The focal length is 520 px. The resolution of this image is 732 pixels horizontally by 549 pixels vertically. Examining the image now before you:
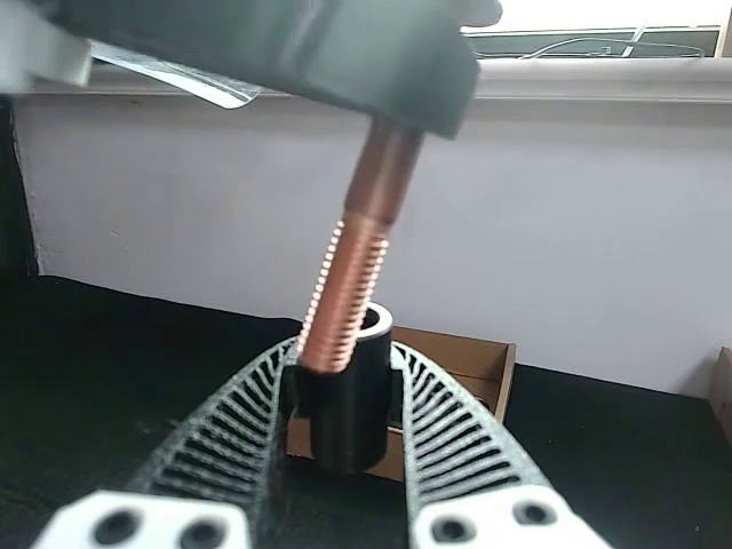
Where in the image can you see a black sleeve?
[348, 418]

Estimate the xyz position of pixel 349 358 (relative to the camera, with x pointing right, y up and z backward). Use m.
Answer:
(-0.003, -0.020, -0.115)

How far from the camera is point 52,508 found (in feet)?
1.109

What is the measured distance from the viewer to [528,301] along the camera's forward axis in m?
0.477

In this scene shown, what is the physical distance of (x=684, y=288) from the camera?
0.416m

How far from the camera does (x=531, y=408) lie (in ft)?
1.492

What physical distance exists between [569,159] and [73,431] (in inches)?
18.22

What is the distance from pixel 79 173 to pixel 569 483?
65.1 centimetres

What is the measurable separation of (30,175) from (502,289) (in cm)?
64.2

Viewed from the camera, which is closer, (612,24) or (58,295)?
(612,24)

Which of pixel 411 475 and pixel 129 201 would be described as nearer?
pixel 411 475

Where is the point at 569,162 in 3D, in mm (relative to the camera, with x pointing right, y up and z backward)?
(170, 87, -430)

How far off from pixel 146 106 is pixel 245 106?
0.439 ft

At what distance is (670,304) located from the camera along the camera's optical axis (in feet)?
1.391

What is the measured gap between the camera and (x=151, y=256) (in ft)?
2.168

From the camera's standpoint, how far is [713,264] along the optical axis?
1.322 ft

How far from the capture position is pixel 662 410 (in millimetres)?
450

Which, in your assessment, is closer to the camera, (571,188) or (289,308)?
(571,188)
